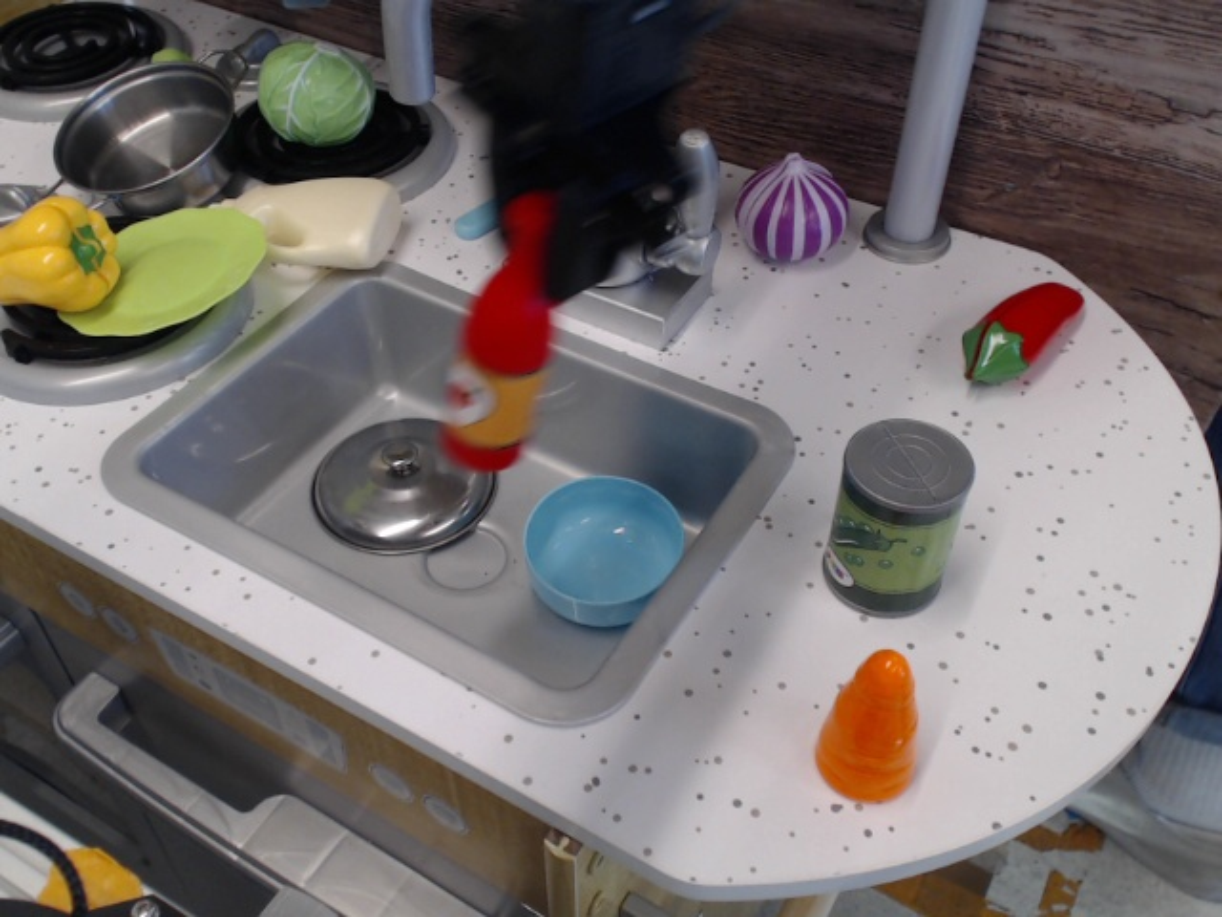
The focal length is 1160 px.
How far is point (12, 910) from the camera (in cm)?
25.7
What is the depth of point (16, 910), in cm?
25.7
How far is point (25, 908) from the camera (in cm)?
25.7
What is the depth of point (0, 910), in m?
0.257
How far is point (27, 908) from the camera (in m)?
0.257
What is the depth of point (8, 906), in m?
0.257
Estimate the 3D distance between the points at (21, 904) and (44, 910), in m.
0.006
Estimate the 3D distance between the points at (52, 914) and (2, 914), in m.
0.011
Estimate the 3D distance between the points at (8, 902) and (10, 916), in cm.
0.3
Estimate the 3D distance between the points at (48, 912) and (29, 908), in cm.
0.5
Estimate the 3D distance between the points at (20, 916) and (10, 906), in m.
0.004
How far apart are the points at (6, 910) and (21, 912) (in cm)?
0.4
